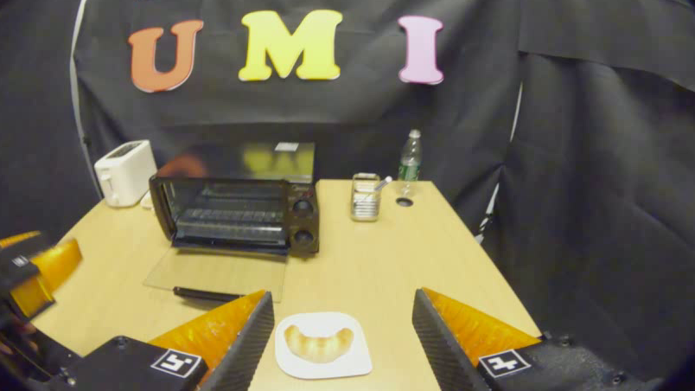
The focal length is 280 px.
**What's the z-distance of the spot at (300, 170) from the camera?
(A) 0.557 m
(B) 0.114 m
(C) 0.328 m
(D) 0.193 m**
(A) 0.557 m

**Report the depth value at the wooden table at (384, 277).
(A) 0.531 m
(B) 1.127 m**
(A) 0.531 m

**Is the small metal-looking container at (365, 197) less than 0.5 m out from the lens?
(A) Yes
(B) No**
(B) No

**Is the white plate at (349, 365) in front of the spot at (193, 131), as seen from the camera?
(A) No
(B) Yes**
(B) Yes

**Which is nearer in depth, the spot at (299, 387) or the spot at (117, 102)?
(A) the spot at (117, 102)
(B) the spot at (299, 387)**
(B) the spot at (299, 387)

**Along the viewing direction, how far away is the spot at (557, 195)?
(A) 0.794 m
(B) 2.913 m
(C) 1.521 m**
(A) 0.794 m

